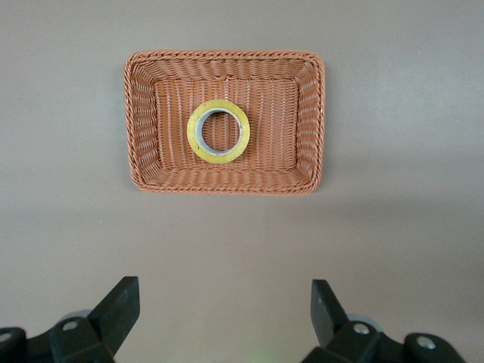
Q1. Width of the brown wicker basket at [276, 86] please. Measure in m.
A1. 0.243 m

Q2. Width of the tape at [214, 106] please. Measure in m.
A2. 0.112 m

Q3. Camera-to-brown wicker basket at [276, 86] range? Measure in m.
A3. 0.549 m

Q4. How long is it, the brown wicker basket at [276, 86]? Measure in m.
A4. 0.343 m

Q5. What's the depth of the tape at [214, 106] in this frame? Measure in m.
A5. 0.513 m

